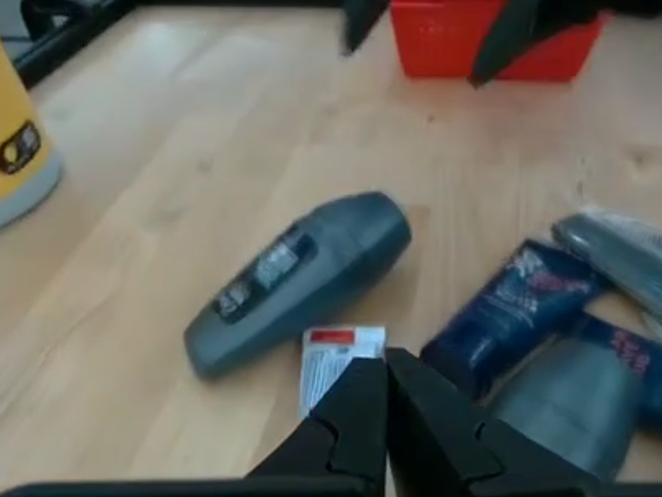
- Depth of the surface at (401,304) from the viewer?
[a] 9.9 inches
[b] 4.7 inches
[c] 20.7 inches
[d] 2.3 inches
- a
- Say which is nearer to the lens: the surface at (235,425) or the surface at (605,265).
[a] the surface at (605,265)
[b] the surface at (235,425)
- b
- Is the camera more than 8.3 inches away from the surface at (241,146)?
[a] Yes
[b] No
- a
